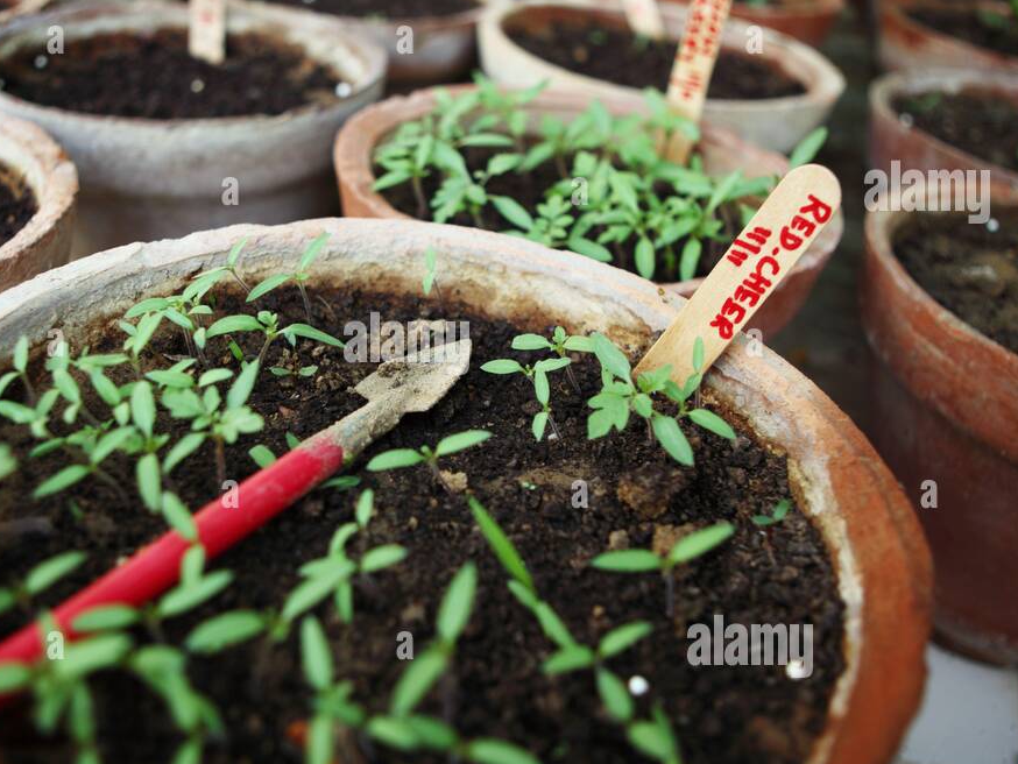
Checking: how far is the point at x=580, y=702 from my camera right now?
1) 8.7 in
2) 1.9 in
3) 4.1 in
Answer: 1
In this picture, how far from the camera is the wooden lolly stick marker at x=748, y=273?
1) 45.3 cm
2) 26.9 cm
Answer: 2
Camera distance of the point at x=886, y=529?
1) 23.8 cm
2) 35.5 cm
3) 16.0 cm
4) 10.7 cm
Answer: 1
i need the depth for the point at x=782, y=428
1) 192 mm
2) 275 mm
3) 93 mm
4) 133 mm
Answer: 2
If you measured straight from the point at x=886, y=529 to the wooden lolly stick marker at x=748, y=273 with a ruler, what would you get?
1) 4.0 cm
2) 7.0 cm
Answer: 2
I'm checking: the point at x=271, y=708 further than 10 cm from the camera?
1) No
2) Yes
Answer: 2
